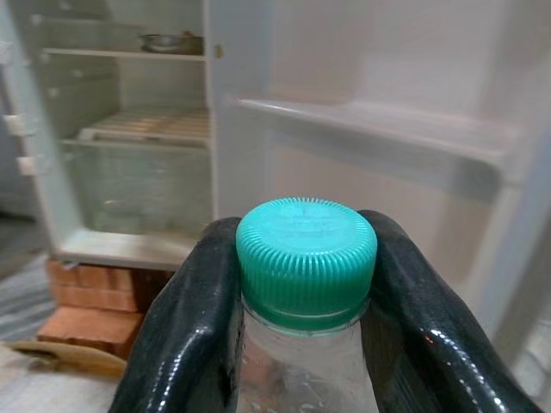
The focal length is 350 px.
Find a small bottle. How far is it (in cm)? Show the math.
Position in the image: (306, 251)
Edge pixels: (245, 305), (366, 305)
Size in the image = 366 - 245 = 121 px
True size ≈ 2.5 cm
Depth = focal length * true size / size in the image = 350 * 2.5 / 121 = 7.2 cm
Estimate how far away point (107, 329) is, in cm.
79.7
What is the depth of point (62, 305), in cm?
84.7
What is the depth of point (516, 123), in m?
0.271
